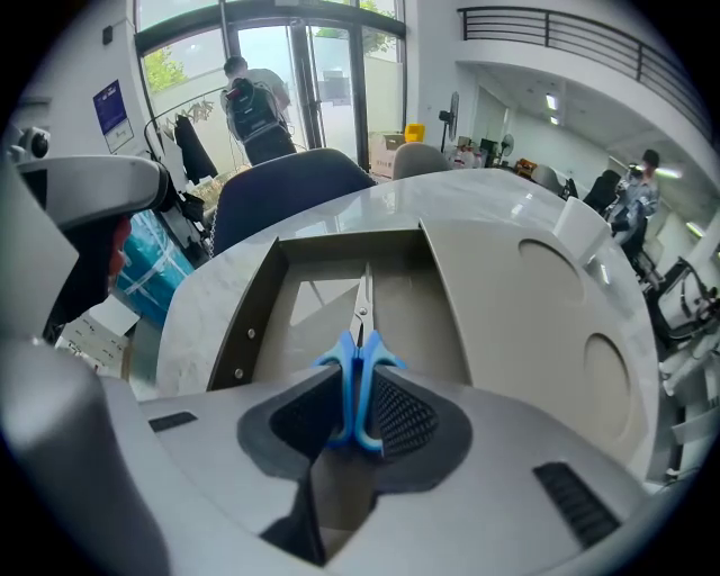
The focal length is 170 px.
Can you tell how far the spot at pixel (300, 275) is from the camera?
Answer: Around 160 millimeters.
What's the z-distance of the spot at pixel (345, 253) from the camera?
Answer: The spot at pixel (345, 253) sits about 159 millimeters away.
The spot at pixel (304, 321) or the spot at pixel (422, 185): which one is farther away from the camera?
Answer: The spot at pixel (422, 185) is more distant.
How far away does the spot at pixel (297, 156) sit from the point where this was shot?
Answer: The depth is 285 millimeters.
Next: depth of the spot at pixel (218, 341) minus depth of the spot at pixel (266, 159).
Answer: Estimated -640 millimeters.
